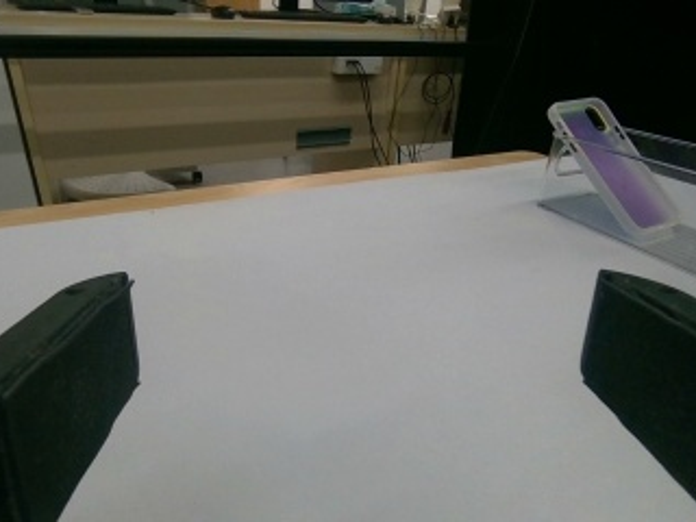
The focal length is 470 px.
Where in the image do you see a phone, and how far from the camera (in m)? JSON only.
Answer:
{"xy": [612, 168], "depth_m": 0.442}

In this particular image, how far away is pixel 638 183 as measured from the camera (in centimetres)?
44.4

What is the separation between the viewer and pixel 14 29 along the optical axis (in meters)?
1.046

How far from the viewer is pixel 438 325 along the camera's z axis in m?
0.292

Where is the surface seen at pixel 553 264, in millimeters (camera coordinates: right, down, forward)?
(157, 3, 378)

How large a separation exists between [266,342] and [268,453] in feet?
0.245

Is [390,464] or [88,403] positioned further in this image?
[390,464]

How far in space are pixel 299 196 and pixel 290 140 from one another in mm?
1167

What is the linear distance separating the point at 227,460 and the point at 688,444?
0.162 meters

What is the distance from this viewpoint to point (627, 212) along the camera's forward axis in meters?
0.419

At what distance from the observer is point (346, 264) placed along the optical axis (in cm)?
35.1

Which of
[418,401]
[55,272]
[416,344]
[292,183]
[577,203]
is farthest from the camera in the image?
[292,183]

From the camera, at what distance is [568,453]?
0.700 feet

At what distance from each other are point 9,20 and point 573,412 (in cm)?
136.9

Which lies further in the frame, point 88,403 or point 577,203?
point 577,203

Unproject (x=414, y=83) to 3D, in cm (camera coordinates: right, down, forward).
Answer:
(23.1, -62.7, 169.1)

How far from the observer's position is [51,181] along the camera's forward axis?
1.243m

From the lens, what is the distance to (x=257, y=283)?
0.316 m
